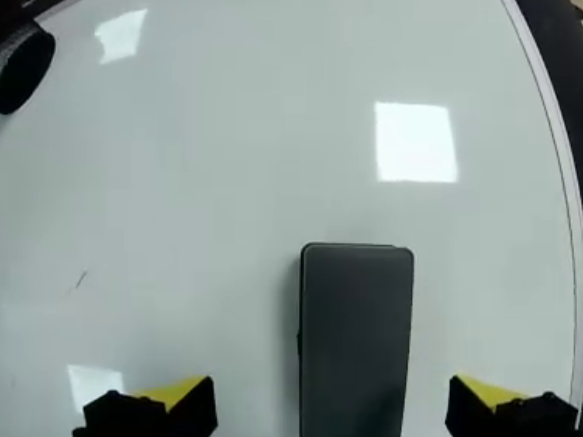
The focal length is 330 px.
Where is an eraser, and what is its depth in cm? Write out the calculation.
Position in the image: (355, 347)
Edges: (299, 356), (408, 358)
Apparent span = √((408 − 299)² + (358 − 356)²) = 109 px
Real span ≈ 4.7 cm
Depth = focal length × real span / apparent span = 330 × 4.7 / 109 = 14.2 cm
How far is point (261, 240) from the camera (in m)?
0.171
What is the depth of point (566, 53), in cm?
18.1
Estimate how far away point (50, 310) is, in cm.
16.3
